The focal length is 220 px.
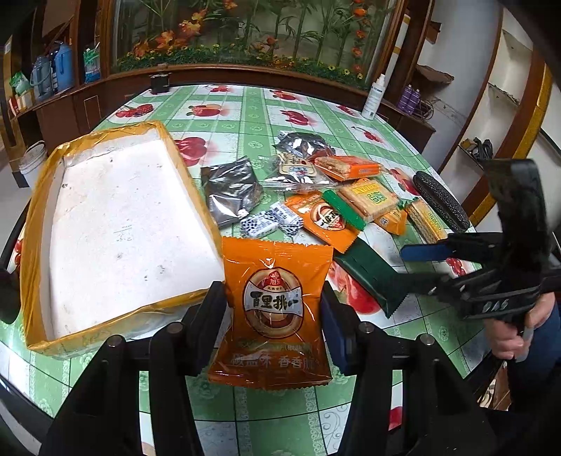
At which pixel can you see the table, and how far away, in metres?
(245, 105), 0.452 metres

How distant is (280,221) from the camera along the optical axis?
21.1cm

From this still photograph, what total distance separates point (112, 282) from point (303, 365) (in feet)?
0.541

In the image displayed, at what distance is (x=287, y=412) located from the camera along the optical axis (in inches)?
4.49

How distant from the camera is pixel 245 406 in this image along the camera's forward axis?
11.4 centimetres

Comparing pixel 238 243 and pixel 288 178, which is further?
pixel 288 178

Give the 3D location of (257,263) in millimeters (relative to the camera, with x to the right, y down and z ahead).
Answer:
(-6, 17, 109)

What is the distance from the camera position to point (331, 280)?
0.636 feet

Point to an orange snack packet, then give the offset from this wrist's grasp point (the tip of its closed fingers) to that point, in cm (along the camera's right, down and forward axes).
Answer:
(275, 308), offset (0.3, 0.6, -2.4)

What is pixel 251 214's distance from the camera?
0.751ft

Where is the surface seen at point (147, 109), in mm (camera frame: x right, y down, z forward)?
(-273, -267, 368)

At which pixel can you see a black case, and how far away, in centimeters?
[440, 203], 30.3 centimeters

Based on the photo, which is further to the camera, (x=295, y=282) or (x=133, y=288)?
(x=133, y=288)

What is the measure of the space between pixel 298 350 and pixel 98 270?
0.594ft

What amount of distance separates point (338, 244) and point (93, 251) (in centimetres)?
24.5

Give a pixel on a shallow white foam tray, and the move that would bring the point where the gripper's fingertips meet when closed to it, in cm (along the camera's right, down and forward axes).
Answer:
(123, 228), offset (-15.0, -3.7, 5.4)

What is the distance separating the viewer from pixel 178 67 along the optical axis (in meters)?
0.887

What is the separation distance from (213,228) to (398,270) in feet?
0.676

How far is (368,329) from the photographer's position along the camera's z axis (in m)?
0.073

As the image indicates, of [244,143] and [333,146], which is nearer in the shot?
[244,143]

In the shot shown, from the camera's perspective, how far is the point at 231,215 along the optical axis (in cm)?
21.1
